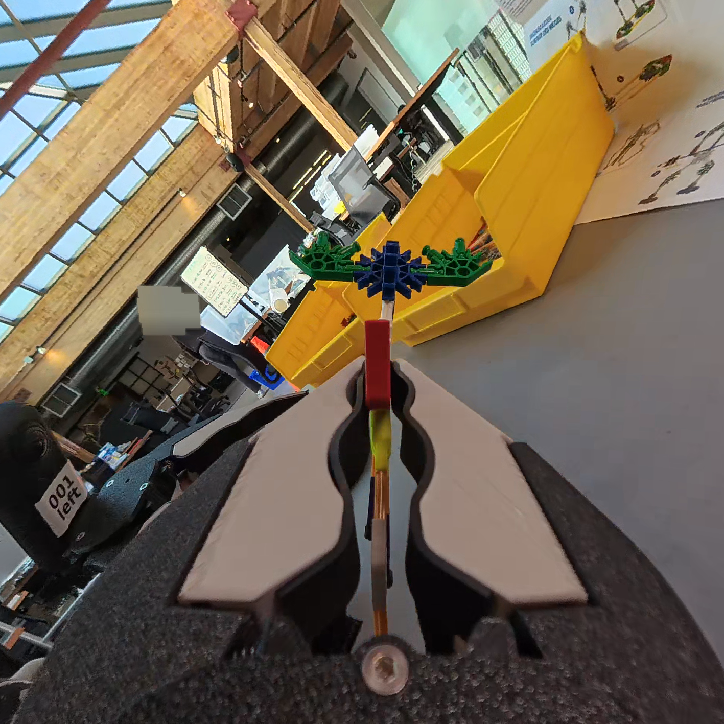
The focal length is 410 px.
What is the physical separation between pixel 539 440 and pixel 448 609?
187 millimetres

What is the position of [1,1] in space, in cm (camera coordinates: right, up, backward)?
(-411.4, 408.1, -549.3)

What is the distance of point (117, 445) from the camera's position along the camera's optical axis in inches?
191.38

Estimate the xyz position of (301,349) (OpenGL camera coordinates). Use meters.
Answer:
(-0.103, 0.016, -0.736)

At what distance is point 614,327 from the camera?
24.9cm

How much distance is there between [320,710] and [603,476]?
0.602ft

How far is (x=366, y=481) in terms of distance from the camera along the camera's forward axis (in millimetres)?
357

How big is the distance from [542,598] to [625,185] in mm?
411

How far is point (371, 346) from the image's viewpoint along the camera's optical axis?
0.393 feet

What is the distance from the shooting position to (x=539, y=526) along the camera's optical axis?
2.80 inches

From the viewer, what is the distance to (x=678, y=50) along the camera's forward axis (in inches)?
14.71

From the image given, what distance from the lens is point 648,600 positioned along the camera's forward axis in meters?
0.06

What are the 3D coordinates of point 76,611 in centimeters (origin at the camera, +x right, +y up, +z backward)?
(-4.3, -3.8, -6.1)

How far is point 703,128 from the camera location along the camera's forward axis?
1.087 feet

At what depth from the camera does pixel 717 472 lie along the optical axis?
0.15 metres

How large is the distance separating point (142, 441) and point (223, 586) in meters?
4.77

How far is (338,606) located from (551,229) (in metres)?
0.37
